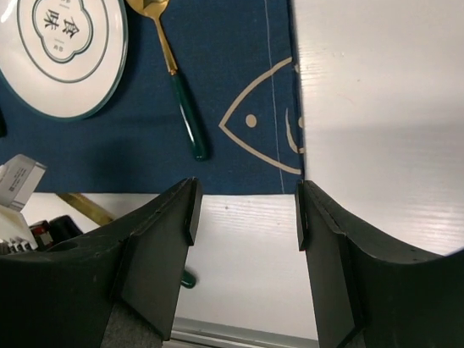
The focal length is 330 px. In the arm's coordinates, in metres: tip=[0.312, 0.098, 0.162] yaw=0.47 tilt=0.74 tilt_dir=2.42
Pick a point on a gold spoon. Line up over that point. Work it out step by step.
Gold spoon: pixel (163, 45)
Going straight down, the gripper lands at: (309, 135)
Offset right in the picture ~ -0.134 m
Offset up in the picture ~ 0.078 m
Picture right, in the arm's axes = (cos(yaw), sin(yaw)) = (cos(0.47), sin(0.47)) = (0.892, 0.453)
Picture up, in the arm's axes = (-sin(yaw), cos(yaw)) = (-0.453, 0.892)
Move = offset right * picture right + offset up * picture up = -0.134 * (0.892, 0.453) + 0.078 * (-0.453, 0.892) = (-0.155, 0.009) m
Goal = tip + move = (0.312, 0.098) + (-0.155, 0.009) = (0.157, 0.107) m
Distance to move = sqrt((-0.155)**2 + 0.009**2) = 0.155 m
Lined up to begin with (within 0.02 m)? 0.155 >= 0.02, so no
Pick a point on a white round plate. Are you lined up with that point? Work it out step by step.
White round plate: pixel (56, 24)
Going straight down, the gripper lands at: (309, 135)
Offset right in the picture ~ -0.261 m
Offset up in the picture ~ 0.103 m
Picture right, in the arm's axes = (cos(yaw), sin(yaw)) = (cos(0.47), sin(0.47)) = (0.892, 0.453)
Picture up, in the arm's axes = (-sin(yaw), cos(yaw)) = (-0.453, 0.892)
Move = offset right * picture right + offset up * picture up = -0.261 * (0.892, 0.453) + 0.103 * (-0.453, 0.892) = (-0.279, -0.026) m
Goal = tip + move = (0.312, 0.098) + (-0.279, -0.026) = (0.033, 0.072) m
Distance to move = sqrt((-0.279)**2 + (-0.026)**2) = 0.280 m
Lined up (within 0.02 m)? 0.280 >= 0.02, so no
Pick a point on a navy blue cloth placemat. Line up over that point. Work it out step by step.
Navy blue cloth placemat: pixel (235, 45)
Going straight down, the gripper lands at: (309, 135)
Offset right in the picture ~ -0.066 m
Offset up in the picture ~ 0.076 m
Picture right, in the arm's axes = (cos(yaw), sin(yaw)) = (cos(0.47), sin(0.47)) = (0.892, 0.453)
Picture up, in the arm's axes = (-sin(yaw), cos(yaw)) = (-0.453, 0.892)
Move = offset right * picture right + offset up * picture up = -0.066 * (0.892, 0.453) + 0.076 * (-0.453, 0.892) = (-0.093, 0.038) m
Goal = tip + move = (0.312, 0.098) + (-0.093, 0.038) = (0.219, 0.136) m
Distance to move = sqrt((-0.093)**2 + 0.038**2) = 0.100 m
Lined up to begin with (within 0.02 m)? 0.100 >= 0.02, so no
